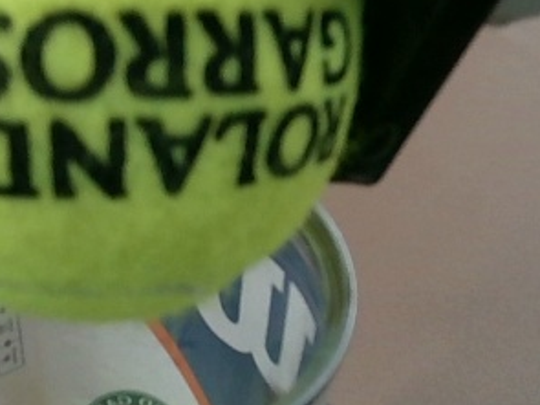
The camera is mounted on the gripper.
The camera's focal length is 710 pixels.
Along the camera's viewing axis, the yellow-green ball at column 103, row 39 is 2.8 inches out.
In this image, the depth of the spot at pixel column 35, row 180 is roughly 3.0 inches.
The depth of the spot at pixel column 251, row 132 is 3.3 inches.
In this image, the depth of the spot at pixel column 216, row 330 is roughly 5.6 inches.
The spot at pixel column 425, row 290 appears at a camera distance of 16.1 inches.
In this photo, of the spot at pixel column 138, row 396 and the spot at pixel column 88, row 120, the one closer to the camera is the spot at pixel column 88, row 120.
